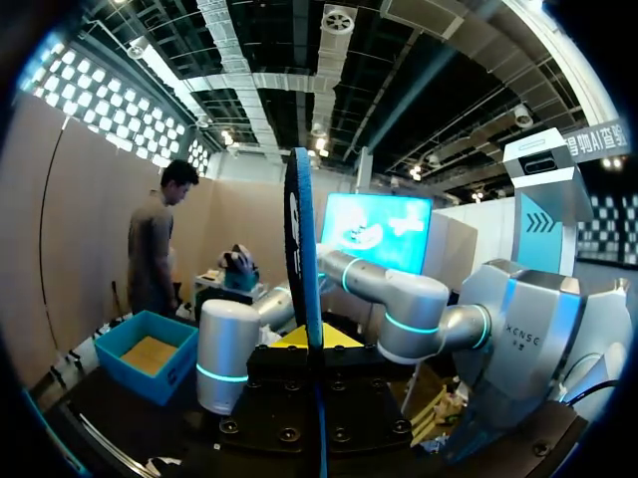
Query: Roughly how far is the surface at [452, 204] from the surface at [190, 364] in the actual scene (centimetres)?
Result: Around 848.2 centimetres.
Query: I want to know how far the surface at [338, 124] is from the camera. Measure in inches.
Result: Estimated at 225.0 inches.
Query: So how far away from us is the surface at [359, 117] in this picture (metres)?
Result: The camera is 5.171 metres from the surface at [359, 117].
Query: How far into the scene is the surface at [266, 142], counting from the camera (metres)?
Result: The surface at [266, 142] sits about 6.353 metres away.
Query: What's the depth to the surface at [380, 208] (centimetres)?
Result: It's about 178.9 centimetres away.
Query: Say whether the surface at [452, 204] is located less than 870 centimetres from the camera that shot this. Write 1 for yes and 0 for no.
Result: 1
